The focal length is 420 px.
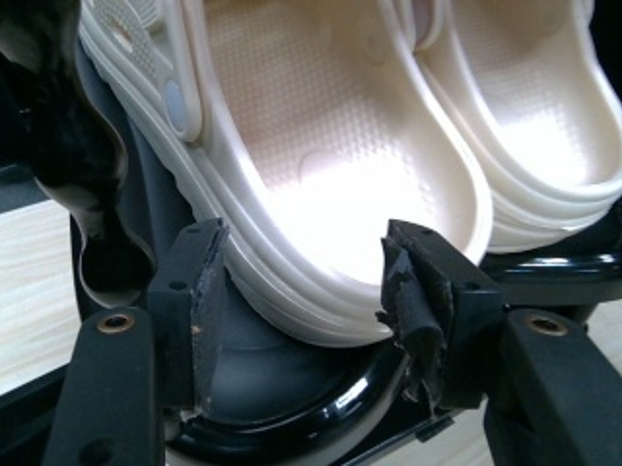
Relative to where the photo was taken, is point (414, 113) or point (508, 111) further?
point (508, 111)

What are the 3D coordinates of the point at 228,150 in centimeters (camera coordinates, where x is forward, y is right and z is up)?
(12.8, -2.6, 2.5)

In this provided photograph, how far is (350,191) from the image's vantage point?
16.2 centimetres

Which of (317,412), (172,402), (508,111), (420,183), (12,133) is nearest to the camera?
(172,402)

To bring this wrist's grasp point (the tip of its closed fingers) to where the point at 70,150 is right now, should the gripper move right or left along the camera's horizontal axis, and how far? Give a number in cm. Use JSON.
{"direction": "left", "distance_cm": 3.4}

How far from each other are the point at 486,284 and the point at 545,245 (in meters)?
0.138

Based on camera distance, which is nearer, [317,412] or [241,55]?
[317,412]

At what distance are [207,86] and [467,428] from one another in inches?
9.08

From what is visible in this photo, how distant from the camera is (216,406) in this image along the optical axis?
137 mm

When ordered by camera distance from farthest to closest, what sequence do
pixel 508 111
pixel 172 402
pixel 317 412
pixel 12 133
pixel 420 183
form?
pixel 12 133, pixel 508 111, pixel 420 183, pixel 317 412, pixel 172 402

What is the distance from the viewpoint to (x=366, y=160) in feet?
0.549

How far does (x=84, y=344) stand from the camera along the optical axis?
6.1 cm

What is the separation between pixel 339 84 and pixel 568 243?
0.413ft

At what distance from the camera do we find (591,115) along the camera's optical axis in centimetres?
19.1

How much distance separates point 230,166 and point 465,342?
0.084 meters

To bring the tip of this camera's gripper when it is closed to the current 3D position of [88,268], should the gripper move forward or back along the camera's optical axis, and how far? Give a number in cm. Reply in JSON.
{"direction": "back", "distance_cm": 2.4}

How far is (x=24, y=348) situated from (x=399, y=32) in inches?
11.72

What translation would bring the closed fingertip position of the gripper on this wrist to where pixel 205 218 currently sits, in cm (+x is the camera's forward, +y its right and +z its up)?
(4.2, -3.2, 0.1)

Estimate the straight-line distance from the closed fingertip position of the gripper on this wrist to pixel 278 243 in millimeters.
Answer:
20

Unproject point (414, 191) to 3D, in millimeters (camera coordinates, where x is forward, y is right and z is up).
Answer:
(162, 38, 16)

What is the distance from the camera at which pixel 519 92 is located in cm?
20.5

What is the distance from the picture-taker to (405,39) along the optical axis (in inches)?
6.47

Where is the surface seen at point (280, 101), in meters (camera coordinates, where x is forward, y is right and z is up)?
(0.171, -0.013, 0.053)

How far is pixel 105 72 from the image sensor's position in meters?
0.186

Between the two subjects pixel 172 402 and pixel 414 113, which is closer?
pixel 172 402

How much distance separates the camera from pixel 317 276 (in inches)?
4.95

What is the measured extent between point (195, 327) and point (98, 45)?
17.2 cm
